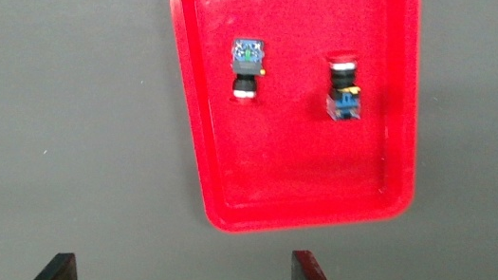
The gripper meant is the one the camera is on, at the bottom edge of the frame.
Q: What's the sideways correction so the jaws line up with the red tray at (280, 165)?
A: Right 103 mm.
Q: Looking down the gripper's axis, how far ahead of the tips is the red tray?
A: 318 mm.
